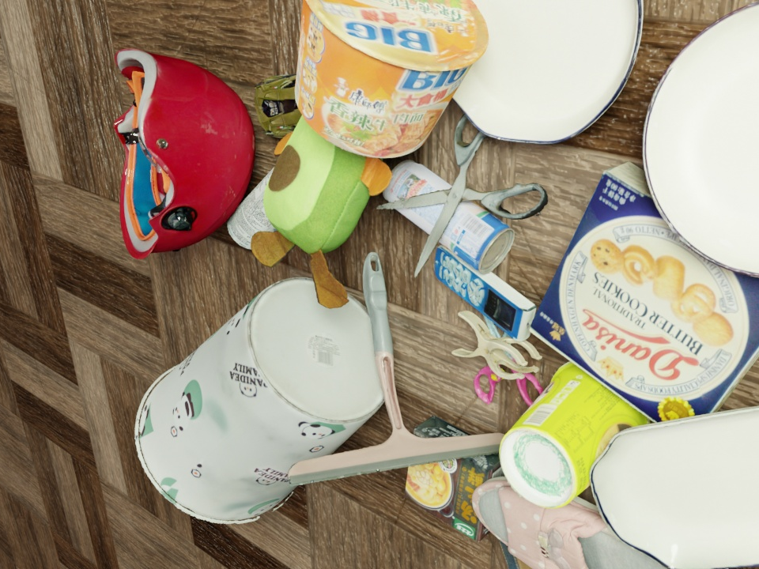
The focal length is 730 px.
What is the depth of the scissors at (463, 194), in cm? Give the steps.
Edge pixels: (378, 208), (547, 194)
Real span parallel to the image plane ≈ 15.9 cm
Apparent span = sqrt((547 - 378)^2 + (208 - 194)^2) = 170 px
Depth = focal length * real span / apparent span = 730 * 15.9 / 170 = 68.3 cm
